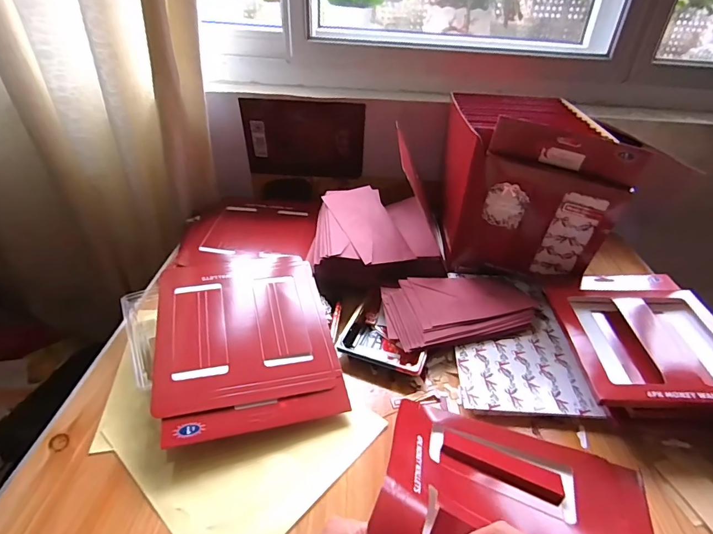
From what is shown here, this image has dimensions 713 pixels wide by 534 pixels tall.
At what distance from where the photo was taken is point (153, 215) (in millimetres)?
851

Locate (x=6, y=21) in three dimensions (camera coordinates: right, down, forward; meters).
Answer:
(-0.547, -0.386, 0.656)

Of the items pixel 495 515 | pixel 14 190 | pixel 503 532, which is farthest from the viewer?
pixel 14 190

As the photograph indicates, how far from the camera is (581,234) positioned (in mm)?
588

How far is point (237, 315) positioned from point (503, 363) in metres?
0.345

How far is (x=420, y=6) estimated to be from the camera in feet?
3.795

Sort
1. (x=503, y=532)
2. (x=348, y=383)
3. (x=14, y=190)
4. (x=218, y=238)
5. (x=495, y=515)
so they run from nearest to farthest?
(x=503, y=532), (x=495, y=515), (x=348, y=383), (x=218, y=238), (x=14, y=190)

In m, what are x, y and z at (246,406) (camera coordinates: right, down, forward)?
(-0.117, 0.148, 0.452)

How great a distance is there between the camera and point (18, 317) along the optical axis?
1090mm

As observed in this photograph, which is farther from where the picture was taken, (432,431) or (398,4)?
(398,4)

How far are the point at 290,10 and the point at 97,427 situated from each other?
712mm

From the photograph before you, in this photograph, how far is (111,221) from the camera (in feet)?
2.863

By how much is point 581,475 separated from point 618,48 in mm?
742

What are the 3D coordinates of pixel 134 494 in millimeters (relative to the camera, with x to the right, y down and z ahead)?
(-209, 214, 404)

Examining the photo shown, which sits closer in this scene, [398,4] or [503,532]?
[503,532]

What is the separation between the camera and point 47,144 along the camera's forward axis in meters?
0.755

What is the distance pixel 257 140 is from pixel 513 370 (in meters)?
0.623

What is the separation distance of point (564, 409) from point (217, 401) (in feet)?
1.279

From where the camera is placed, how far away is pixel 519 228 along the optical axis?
25.66 inches

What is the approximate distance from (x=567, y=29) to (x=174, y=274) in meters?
1.289

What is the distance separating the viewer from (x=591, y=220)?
0.570 m

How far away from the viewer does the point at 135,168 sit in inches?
30.07
